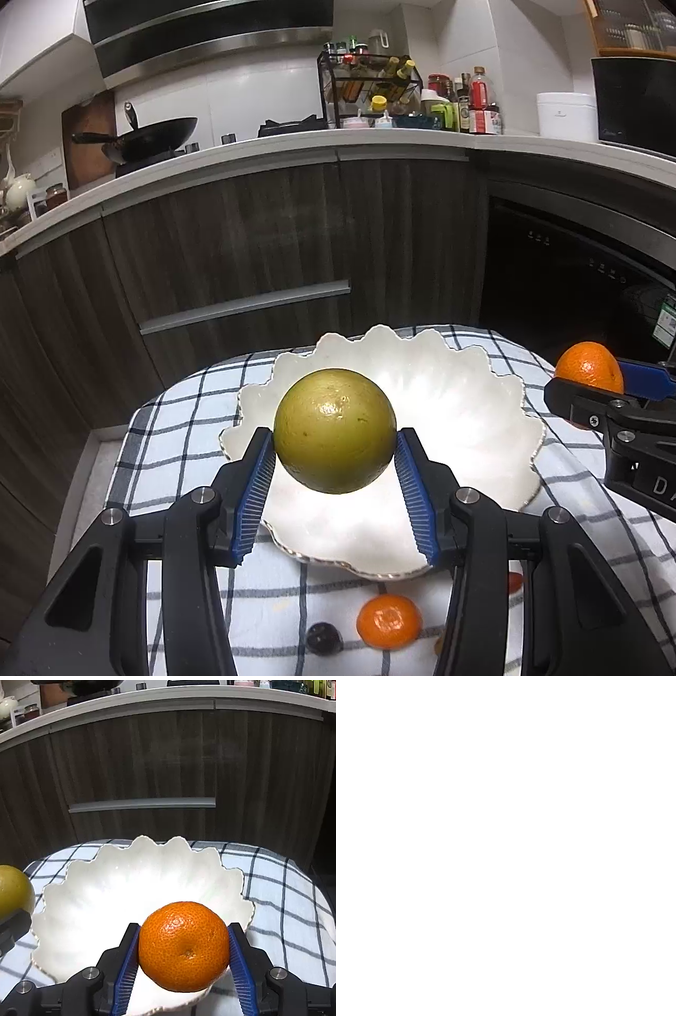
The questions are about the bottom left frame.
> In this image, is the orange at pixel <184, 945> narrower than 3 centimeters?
nope
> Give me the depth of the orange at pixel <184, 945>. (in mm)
about 96 millimeters
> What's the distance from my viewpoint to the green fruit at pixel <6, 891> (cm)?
about 12.1 centimeters
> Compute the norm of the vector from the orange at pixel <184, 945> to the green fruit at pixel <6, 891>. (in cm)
about 12.1 centimeters
